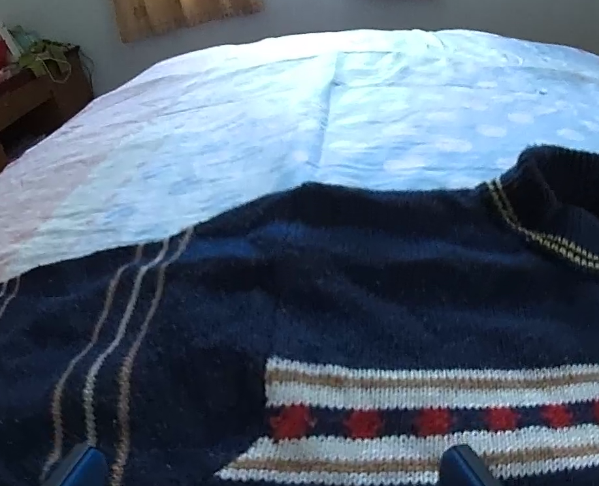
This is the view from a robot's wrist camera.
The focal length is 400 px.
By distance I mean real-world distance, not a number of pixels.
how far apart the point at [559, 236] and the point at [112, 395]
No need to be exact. About 23 centimetres
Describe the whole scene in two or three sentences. A dark navy knitted sweater with a patterned band across the chest is spread out on a bed covered by a pale sheet. Behind the bed are a plain wall and the bottom of a curtain. A brown piece of furniture with some items on top stands at the left.
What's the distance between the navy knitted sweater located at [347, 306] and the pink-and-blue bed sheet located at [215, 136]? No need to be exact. About 30 centimetres
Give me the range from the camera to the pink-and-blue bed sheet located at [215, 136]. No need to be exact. About 40 centimetres
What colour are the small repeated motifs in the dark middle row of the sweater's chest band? Red
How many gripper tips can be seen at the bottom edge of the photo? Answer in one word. Two
